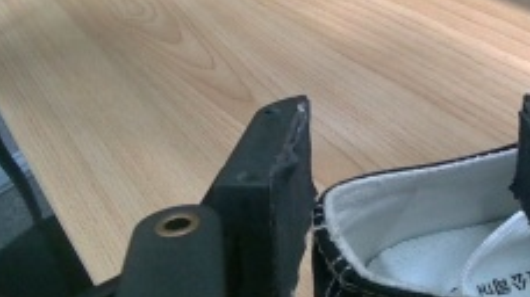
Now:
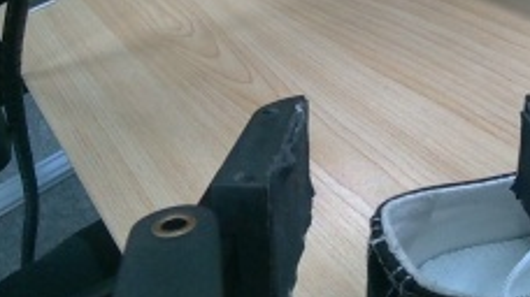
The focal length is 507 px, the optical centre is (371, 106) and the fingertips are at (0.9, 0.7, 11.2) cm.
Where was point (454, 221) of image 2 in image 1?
[410, 207]
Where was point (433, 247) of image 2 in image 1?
[389, 235]
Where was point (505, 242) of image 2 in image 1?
[467, 228]
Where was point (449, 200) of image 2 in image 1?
[403, 185]
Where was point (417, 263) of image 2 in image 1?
[371, 252]
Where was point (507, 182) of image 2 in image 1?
[466, 166]
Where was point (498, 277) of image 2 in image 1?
[459, 265]
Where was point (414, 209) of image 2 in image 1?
[363, 195]
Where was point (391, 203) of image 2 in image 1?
[336, 188]
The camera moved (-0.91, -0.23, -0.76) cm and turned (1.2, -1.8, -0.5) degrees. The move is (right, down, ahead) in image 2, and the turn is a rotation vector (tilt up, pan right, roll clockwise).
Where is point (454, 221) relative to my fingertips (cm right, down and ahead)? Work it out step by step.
Same point in image 1: (410, 207)
Lens distortion: small
With the camera's turn undone = (410, 207) rotated by (-1.2, 1.8, 0.5) degrees = (425, 219)
Shift in x = 425 − 454 = -29 px
Pixels from centre = 425 − 371 = 54 px
Depth = (focal length × move right − pixels from centre × move ahead) / shift = (507 × (-0.91) − 54 × (-0.76)) / (-29) = (-461.37 − (-41.04)) / (-29) = -420.33 / (-29) = 14.5 cm
Right of the camera = (x − centre x) × depth / focal length = (454 − 371) × 14.5 / 507 = 2.4 cm
Down from the camera = (y − centre y) × depth / focal length = (221 − 106) × 14.5 / 507 = 3.3 cm
From the fingertips = (right, down, depth) − fingertips = (2.4, 3.3, 14.5) − (0.9, 0.7, 11.2) = (1.5, 2.6, 3.3) cm
Between the fingers? no
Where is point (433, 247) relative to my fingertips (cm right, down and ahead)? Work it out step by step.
Same point in image 1: (389, 235)
Lens distortion: small
With the camera's turn undone = (389, 235) rotated by (-1.2, 1.8, 0.5) degrees = (404, 247)
Shift in x = 404 − 433 = -29 px
Pixels from centre = 404 − 371 = 33 px
Depth = (focal length × move right − pixels from centre × move ahead) / shift = (507 × (-0.91) − 33 × (-0.76)) / (-29) = (-461.37 − (-25.08)) / (-29) = -436.29 / (-29) = 15.0 cm
Right of the camera = (x − centre x) × depth / focal length = (433 − 371) × 15.0 / 507 = 1.8 cm
Down from the camera = (y − centre y) × depth / focal length = (247 − 106) × 15.0 / 507 = 4.2 cm
From the fingertips = (right, down, depth) − fingertips = (1.8, 4.2, 15.0) − (0.9, 0.7, 11.2) = (0.9, 3.5, 3.8) cm
Between the fingers? no
